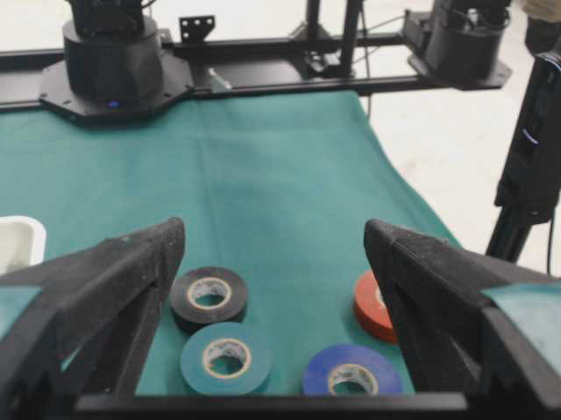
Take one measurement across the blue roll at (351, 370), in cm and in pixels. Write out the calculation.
Actual size ~ 6.9 cm
Edge pixels: (307, 370), (394, 370)
Apparent size = 394 - 307 = 87 px
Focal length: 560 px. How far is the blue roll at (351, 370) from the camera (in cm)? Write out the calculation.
Distance from the camera = focal length * actual size / apparent size = 560 * 6.9 / 87 = 44.4 cm
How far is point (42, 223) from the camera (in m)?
0.58
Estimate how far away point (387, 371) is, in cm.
43.5
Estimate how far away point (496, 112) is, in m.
2.66
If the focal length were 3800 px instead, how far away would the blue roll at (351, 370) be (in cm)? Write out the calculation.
Distance from the camera = focal length * actual size / apparent size = 3800 * 6.9 / 87 = 301.4 cm
